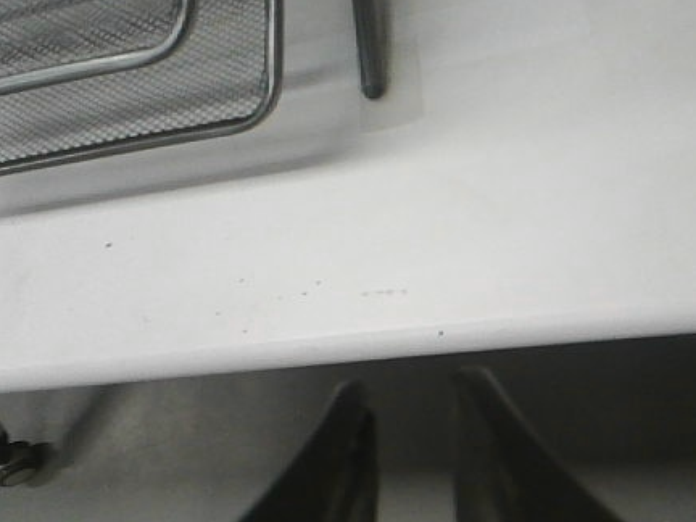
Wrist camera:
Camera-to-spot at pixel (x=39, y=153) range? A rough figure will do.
37 cm

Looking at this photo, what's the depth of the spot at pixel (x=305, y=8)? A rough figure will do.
39 cm

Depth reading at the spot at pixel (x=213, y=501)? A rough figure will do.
124 cm

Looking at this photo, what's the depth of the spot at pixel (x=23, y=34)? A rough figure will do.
45 cm

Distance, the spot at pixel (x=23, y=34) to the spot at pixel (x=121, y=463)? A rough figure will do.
99 cm

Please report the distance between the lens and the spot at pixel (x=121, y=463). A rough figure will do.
132 cm

